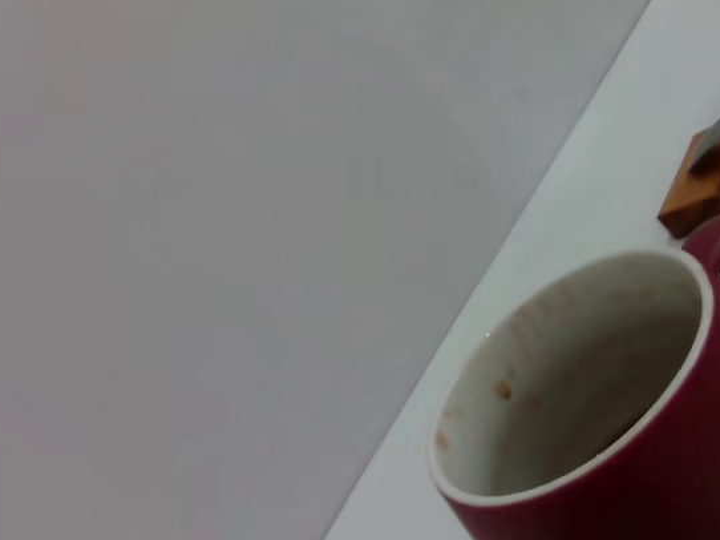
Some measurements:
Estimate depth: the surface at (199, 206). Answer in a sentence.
Looking through the camera, the surface at (199, 206) is about 39.2 centimetres away.
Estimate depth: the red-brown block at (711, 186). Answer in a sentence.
Looking through the camera, the red-brown block at (711, 186) is about 34.8 centimetres away.
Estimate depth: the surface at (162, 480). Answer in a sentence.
Looking through the camera, the surface at (162, 480) is about 38.1 centimetres away.
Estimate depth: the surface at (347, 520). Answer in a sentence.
Looking through the camera, the surface at (347, 520) is about 41.8 centimetres away.
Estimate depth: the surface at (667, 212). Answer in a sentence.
Looking through the camera, the surface at (667, 212) is about 36.1 centimetres away.
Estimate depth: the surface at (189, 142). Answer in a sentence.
Looking through the camera, the surface at (189, 142) is about 38.9 centimetres away.
